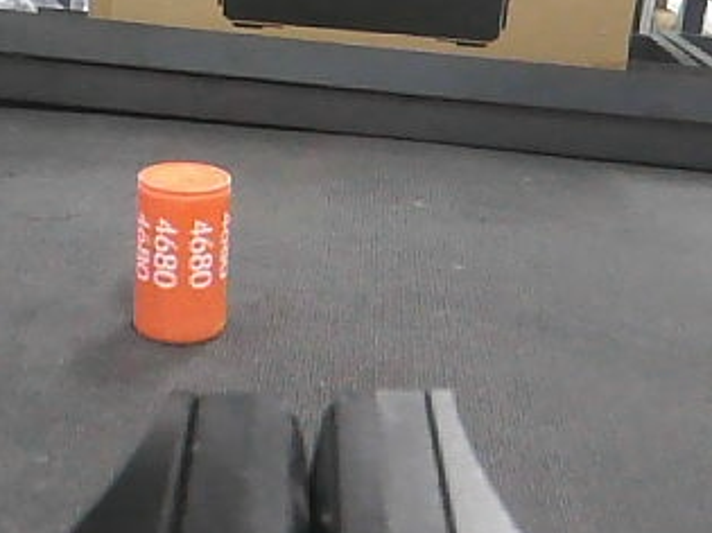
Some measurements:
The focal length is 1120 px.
Question: What's the range from the camera to the orange cylinder in mm? Leave out the unit.
Answer: 513

Question: real length of the orange cylinder in mm? Leave out the unit.
Answer: 88

Question: Please check if the orange cylinder's width goes beyond 20 millimeters. Reply YES or NO.
Answer: YES

